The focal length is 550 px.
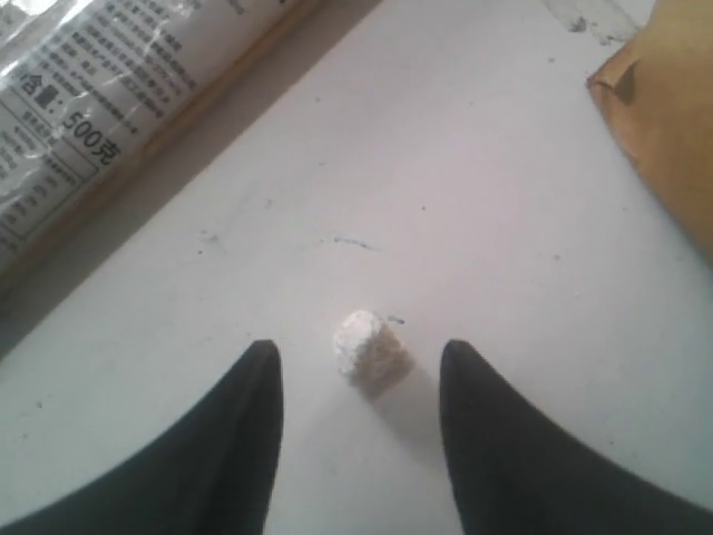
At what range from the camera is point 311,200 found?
170 mm

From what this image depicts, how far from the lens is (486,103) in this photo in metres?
0.179

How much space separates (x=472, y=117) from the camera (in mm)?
177

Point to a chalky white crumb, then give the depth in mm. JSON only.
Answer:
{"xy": [372, 349], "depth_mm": 142}

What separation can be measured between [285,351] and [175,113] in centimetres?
7.8

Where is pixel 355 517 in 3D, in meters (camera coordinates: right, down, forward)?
(0.000, 0.070, 0.141)

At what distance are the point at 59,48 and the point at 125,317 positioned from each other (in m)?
0.078

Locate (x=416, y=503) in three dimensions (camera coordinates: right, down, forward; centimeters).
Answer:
(1.6, 6.6, 14.2)

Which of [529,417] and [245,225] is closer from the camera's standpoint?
[529,417]

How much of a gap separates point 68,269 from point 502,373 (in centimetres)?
12.9

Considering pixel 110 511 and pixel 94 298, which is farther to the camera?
pixel 94 298

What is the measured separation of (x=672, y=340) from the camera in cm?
15.4

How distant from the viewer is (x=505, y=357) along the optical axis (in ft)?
0.502

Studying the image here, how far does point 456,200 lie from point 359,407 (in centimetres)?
6.8

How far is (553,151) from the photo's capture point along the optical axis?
17.2 centimetres

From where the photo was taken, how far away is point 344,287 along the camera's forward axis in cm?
15.9

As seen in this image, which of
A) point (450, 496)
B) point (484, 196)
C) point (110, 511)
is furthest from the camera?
point (484, 196)

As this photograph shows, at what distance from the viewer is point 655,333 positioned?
155 millimetres
